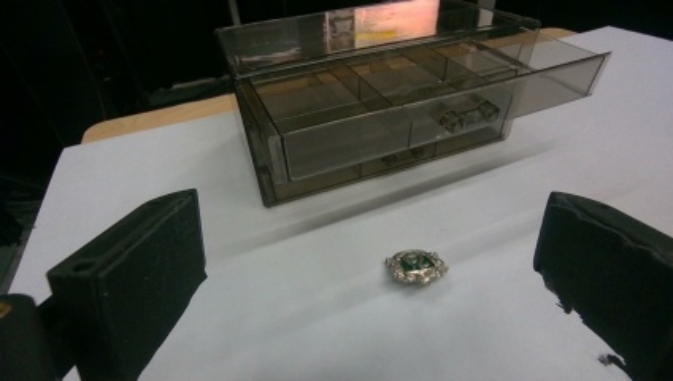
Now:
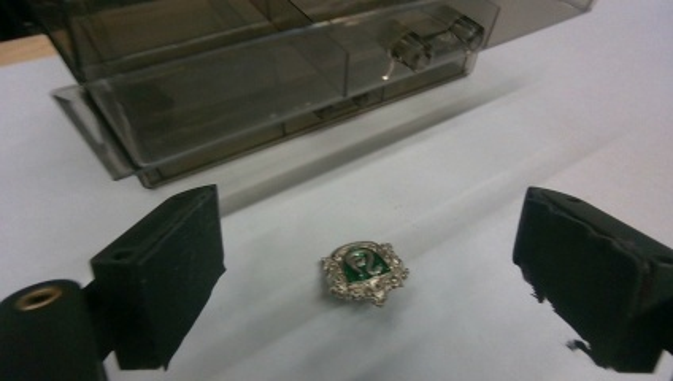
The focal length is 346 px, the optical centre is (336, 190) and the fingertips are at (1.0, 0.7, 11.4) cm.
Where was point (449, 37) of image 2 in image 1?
[477, 113]
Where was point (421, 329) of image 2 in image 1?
[456, 309]
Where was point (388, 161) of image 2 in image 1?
[437, 198]
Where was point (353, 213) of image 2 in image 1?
[409, 232]
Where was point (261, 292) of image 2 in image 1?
[343, 277]
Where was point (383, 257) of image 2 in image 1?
[430, 259]
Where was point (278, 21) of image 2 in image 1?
[365, 100]
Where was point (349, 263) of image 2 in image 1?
[405, 261]
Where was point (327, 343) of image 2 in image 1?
[388, 311]
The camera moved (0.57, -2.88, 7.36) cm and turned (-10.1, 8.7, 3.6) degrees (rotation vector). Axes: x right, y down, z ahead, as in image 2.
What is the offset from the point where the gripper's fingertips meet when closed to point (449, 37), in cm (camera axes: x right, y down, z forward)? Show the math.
Same point in image 1: (477, 113)
Lens distortion: small
With the camera's turn undone = (477, 113) rotated by (10.1, -8.7, -3.6) degrees = (418, 44)
Parallax in x = 418 - 449 = -31 px
Pixels from centre = 418 - 336 = 82 px
Depth = (focal length * move right - pixels from centre * move ahead) / parallax = (346 * 0.57 - 82 * 7.36) / (-31) = (197.22 - 603.52) / (-31) = -406.3 / (-31) = 13.1 cm
Right of the camera = (x - centre x) * depth / focal length = (449 - 336) * 13.1 / 346 = 4.3 cm
Down from the camera = (y - centre y) * depth / focal length = (37 - 190) * 13.1 / 346 = -5.8 cm
From the fingertips = (right, down, depth) - fingertips = (4.3, -5.8, 13.1) - (1.0, 0.7, 11.4) = (3.3, -6.5, 1.7) cm
Between the fingers? no
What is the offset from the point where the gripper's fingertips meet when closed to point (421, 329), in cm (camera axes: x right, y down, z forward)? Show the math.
Same point in image 1: (456, 309)
Lens distortion: small
With the camera's turn undone = (456, 309) rotated by (10.1, -8.7, -3.6) degrees = (401, 235)
Parallax in y = 235 - 329 = -94 px
Pixels from centre = 235 - 190 = 45 px
Depth = (focal length * move down - pixels from centre * move ahead) / parallax = (346 * (-2.88) - 45 * 7.36) / (-94) = (-996.48 - 331.2) / (-94) = -1327.68 / (-94) = 14.1 cm
Right of the camera = (x - centre x) * depth / focal length = (421 - 336) * 14.1 / 346 = 3.5 cm
Down from the camera = (y - centre y) * depth / focal length = (329 - 190) * 14.1 / 346 = 5.7 cm
From the fingertips = (right, down, depth) - fingertips = (3.5, 5.7, 14.1) - (1.0, 0.7, 11.4) = (2.5, 5.0, 2.7) cm
Between the fingers? no
